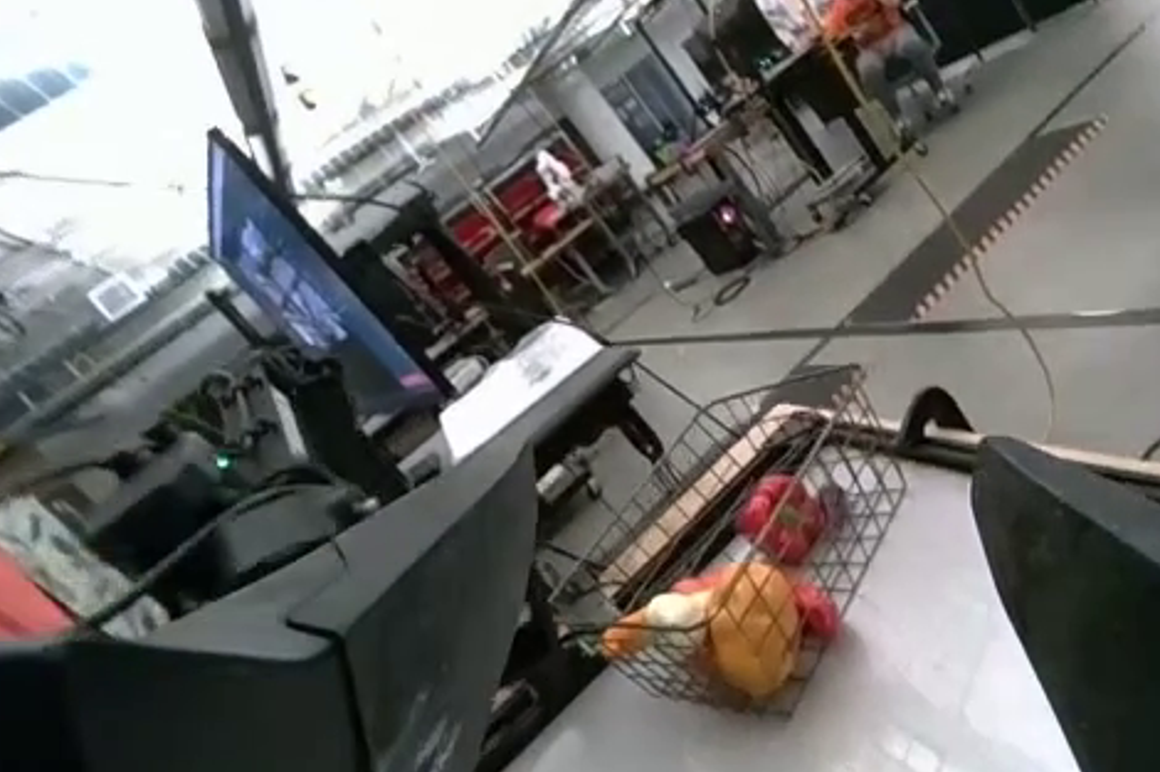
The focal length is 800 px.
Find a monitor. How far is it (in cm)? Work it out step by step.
Position in the image: (287, 262)
Endpoints: (207, 181), (405, 405)
Span in pixels = √((405 − 207)² + (405 − 181)²) = 299 px
Actual span ≈ 43.5 cm
Distance from the camera = focal length × actual span / span in pixels = 800 × 43.5 / 299 = 116.4 cm
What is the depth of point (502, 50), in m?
5.11
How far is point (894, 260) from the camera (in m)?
4.18
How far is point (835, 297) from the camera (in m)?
4.24
